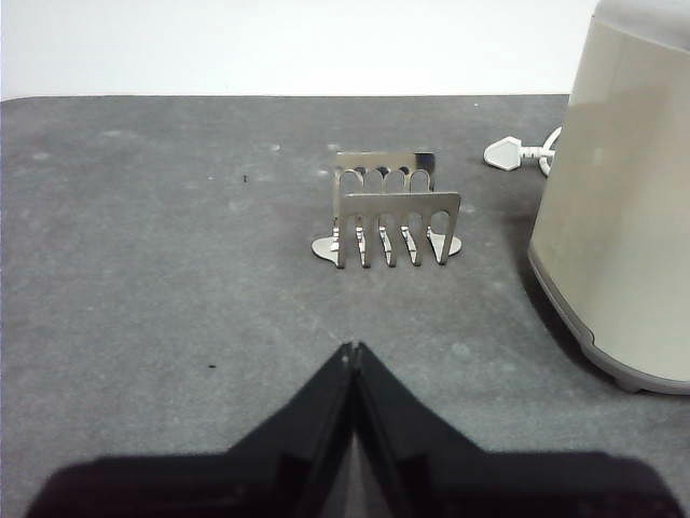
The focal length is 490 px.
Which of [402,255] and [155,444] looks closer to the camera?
[155,444]

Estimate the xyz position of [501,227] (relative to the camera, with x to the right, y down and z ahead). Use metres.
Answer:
(0.124, -0.027, 0.410)

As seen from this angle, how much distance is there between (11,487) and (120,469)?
0.210m

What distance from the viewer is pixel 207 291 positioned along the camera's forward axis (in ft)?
1.065

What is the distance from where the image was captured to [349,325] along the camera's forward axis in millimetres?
302

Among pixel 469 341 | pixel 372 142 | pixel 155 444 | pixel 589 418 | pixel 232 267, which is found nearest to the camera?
pixel 155 444

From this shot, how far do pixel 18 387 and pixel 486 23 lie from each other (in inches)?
27.40

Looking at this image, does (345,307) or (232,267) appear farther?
(232,267)

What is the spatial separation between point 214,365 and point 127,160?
31.5 cm

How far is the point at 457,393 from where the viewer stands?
0.855 ft

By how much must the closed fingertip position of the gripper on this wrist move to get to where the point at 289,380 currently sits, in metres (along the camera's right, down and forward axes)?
(-0.034, 0.038, 0.131)

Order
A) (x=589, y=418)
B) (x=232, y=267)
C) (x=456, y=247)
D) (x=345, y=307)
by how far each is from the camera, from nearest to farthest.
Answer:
(x=589, y=418) < (x=345, y=307) < (x=232, y=267) < (x=456, y=247)

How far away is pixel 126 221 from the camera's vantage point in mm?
398

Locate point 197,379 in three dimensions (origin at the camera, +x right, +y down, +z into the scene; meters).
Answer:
(-0.083, 0.064, 0.262)

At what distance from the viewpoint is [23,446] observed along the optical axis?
0.745 feet

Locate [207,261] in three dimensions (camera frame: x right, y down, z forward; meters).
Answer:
(-0.105, 0.001, 0.354)

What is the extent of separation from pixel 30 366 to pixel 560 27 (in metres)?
0.757

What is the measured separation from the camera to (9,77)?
657 mm

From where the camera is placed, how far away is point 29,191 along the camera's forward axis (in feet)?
1.435

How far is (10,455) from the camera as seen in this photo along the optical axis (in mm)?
223

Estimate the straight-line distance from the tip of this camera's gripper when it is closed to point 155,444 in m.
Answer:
0.146

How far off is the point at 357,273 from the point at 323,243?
0.046 metres

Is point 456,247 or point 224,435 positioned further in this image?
point 456,247

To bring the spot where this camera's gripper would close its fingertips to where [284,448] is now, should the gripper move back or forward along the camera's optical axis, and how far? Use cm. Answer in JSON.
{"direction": "back", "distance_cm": 5.2}

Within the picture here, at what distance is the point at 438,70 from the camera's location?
72.3cm

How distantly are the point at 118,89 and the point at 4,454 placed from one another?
0.588 meters

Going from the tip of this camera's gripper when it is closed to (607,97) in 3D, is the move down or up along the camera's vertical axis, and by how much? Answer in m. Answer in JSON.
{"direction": "up", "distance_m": 0.106}
